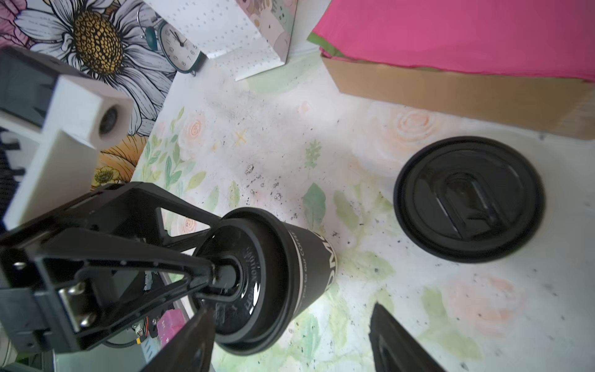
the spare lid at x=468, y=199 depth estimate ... 14.7 cm
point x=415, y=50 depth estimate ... 17.5 cm
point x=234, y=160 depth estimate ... 34.2 cm
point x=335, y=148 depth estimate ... 24.8 cm
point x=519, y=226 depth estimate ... 13.0 cm
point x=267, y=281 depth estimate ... 12.6 cm
